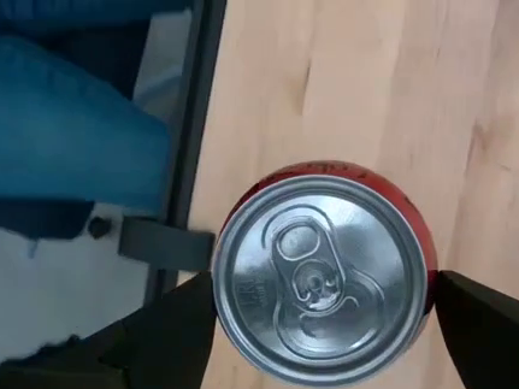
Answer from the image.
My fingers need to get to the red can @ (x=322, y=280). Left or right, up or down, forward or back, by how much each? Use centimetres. Left 0 centimetres, up 1 centimetre and back 1 centimetre.
